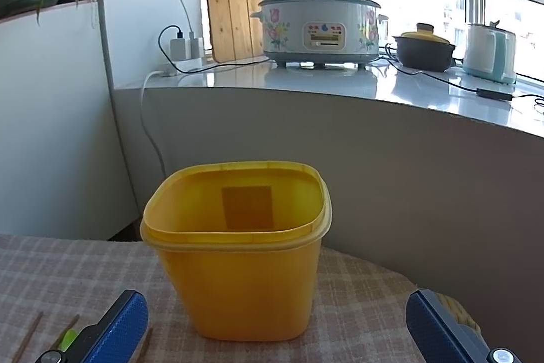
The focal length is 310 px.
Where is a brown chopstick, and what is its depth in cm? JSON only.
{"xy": [139, 361], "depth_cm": 24.8}
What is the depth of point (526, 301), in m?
0.311
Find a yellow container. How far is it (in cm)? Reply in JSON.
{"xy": [237, 234], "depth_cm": 19.2}
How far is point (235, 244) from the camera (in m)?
0.192
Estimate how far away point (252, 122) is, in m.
0.416
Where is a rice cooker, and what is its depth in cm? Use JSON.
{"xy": [317, 26], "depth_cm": 49.9}
